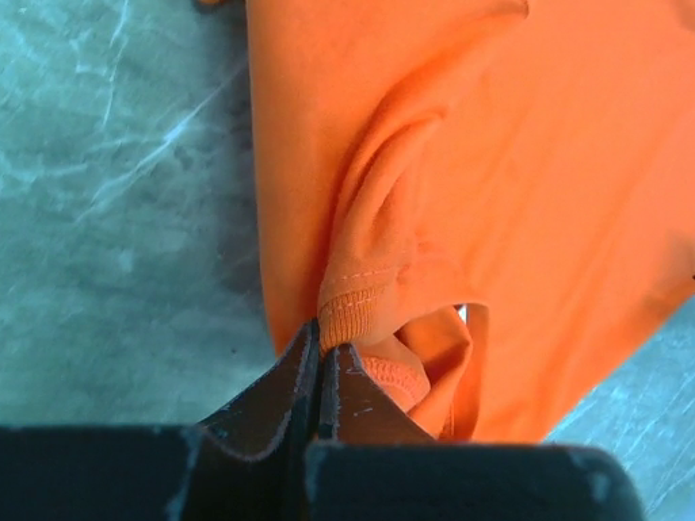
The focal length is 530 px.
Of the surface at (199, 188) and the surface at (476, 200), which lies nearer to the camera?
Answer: surface at (199, 188)
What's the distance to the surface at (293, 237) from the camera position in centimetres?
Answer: 17.1
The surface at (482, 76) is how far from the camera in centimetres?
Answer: 24.6
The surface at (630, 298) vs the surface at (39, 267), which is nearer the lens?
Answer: surface at (39, 267)
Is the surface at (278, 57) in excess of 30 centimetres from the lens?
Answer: No.
